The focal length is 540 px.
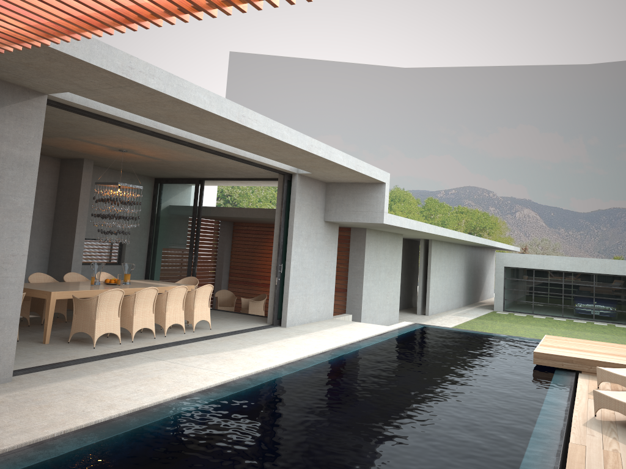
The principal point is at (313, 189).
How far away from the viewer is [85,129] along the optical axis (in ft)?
27.2

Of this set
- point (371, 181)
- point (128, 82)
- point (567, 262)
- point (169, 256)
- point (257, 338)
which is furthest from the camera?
point (567, 262)

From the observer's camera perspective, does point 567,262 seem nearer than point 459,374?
No

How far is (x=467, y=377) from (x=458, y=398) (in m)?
1.32

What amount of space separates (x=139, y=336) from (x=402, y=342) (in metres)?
4.92

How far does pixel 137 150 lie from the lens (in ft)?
32.9

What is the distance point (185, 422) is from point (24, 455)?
140 centimetres

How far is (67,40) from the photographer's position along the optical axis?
3.94 meters

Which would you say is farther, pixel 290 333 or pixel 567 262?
pixel 567 262

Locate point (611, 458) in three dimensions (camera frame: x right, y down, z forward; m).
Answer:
(2.68, 2.43, 4.86)

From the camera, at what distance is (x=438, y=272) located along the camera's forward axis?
73.3 feet

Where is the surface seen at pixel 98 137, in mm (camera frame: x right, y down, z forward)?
(-3534, -860, 8911)

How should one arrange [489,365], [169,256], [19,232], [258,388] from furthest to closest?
[169,256] → [489,365] → [258,388] → [19,232]

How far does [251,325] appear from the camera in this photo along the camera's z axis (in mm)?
11051

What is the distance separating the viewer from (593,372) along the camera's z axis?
8570 millimetres

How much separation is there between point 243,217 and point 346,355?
5.95 metres

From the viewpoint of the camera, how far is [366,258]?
50.0ft

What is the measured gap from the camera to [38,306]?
958cm

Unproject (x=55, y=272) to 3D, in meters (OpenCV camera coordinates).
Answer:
(-5.52, 1.79, 11.59)

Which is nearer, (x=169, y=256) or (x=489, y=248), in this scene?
(x=169, y=256)

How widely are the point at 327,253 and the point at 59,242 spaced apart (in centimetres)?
598

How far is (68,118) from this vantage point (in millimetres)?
7577

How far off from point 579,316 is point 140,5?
25474 mm
